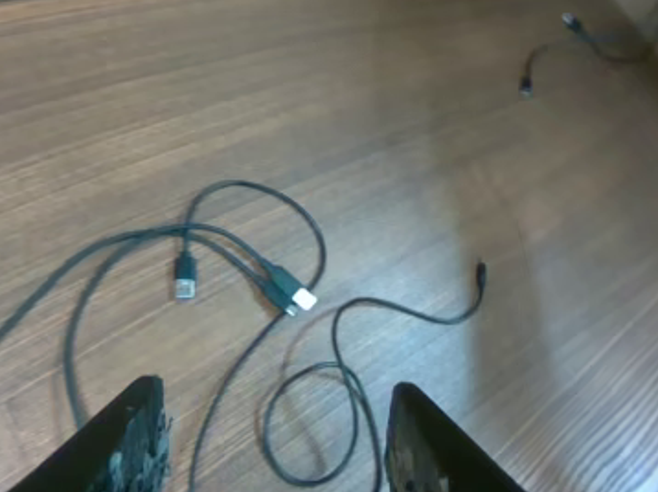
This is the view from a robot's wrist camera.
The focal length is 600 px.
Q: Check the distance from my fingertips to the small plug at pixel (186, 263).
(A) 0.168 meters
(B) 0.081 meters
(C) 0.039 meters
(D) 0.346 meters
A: (D) 0.346 meters
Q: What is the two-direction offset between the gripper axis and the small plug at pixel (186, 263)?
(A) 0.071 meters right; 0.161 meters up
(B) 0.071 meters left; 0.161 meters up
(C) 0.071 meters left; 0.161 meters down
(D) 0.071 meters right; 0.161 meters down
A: (C) 0.071 meters left; 0.161 meters down
